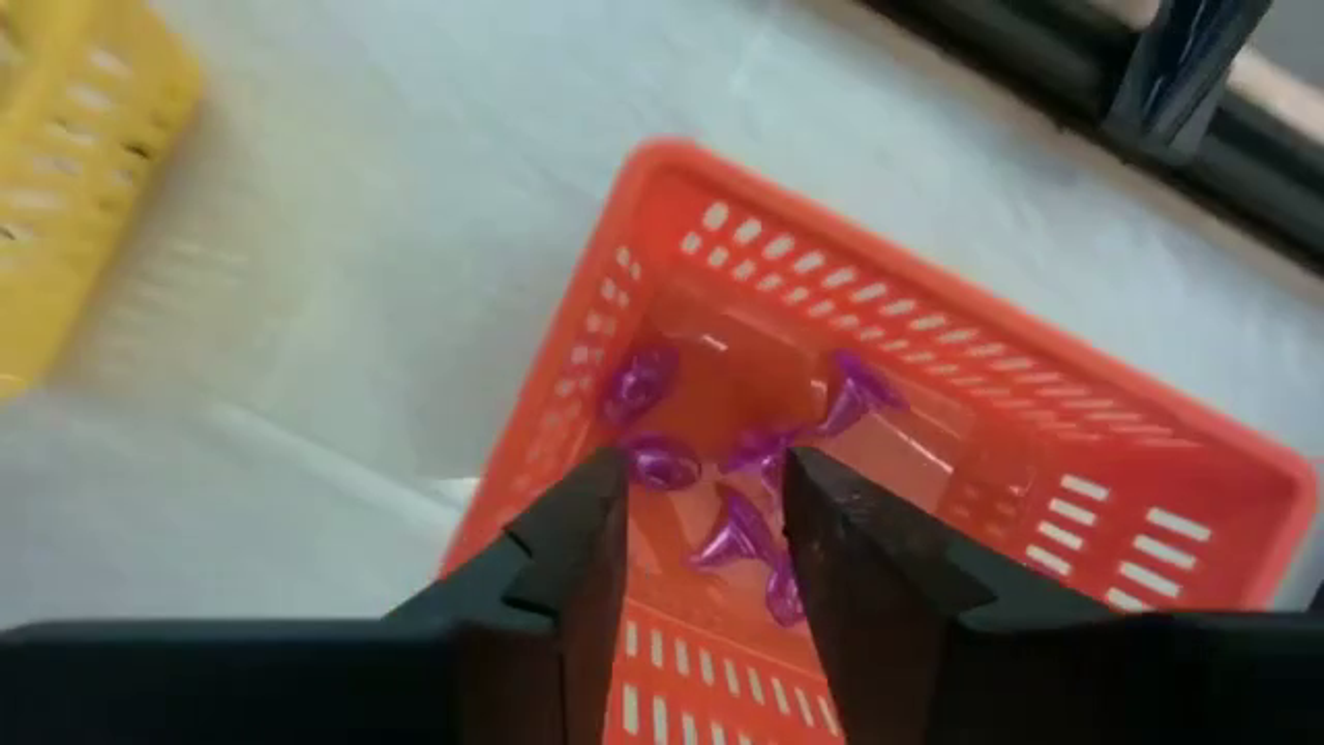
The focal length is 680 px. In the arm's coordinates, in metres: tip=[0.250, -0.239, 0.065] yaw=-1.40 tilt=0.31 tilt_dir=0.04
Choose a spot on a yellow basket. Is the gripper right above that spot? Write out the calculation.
Yellow basket: pixel (98, 69)
Going straight down, the gripper lands at: (689, 429)
Error right in the image ~ -0.109 m
Error up in the image ~ 0.070 m
Image right, in the arm's axes = (cos(yaw), sin(yaw)) = (cos(-1.40), sin(-1.40)) = (0.170, -0.985)
Image up, in the arm's axes = (-sin(yaw), cos(yaw)) = (0.985, 0.170)
Move = error right * image right + error up * image up = -0.109 * (0.170, -0.985) + 0.070 * (0.985, 0.170) = (0.050, 0.119) m
Target = tip + move = (0.250, -0.239) + (0.050, 0.119) = (0.300, -0.120) m
Distance to move = sqrt(0.050**2 + 0.119**2) = 0.129 m
Lined up (within 0.02 m)? 0.129 >= 0.02, so no
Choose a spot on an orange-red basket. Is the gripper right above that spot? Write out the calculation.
Orange-red basket: pixel (1124, 489)
Going straight down, the gripper lands at: (689, 429)
Error right in the image ~ 0.106 m
Error up in the image ~ -0.013 m
Image right, in the arm's axes = (cos(yaw), sin(yaw)) = (cos(-1.40), sin(-1.40)) = (0.170, -0.985)
Image up, in the arm's axes = (-sin(yaw), cos(yaw)) = (0.985, 0.170)
Move = error right * image right + error up * image up = 0.106 * (0.170, -0.985) + (-0.013) * (0.985, 0.170) = (0.005, -0.107) m
Target = tip + move = (0.250, -0.239) + (0.005, -0.107) = (0.255, -0.346) m
Distance to move = sqrt(0.005**2 + (-0.107)**2) = 0.107 m
Lined up (within 0.02 m)? 0.107 >= 0.02, so no
